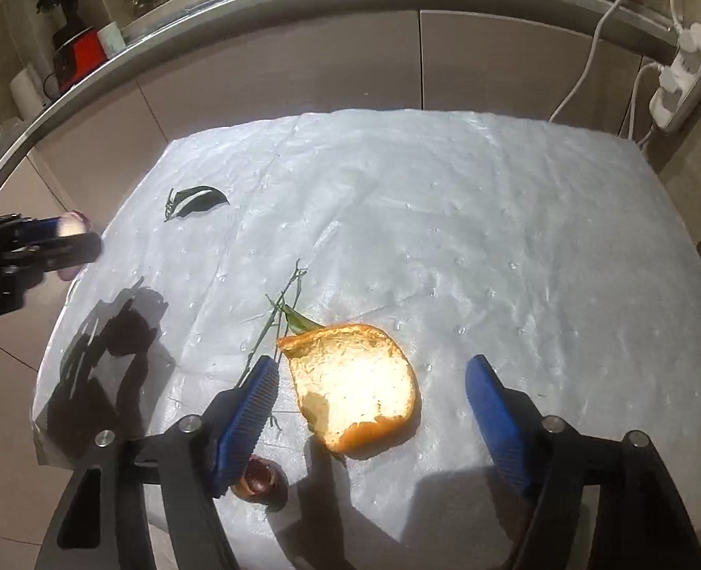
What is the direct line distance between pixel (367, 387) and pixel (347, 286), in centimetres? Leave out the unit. 6.5
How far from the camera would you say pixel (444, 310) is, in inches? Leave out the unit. 6.6
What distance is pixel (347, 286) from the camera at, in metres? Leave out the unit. 0.186
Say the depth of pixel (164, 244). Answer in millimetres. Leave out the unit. 239
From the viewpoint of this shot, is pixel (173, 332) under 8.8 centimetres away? no
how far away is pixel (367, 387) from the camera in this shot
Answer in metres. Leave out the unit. 0.140
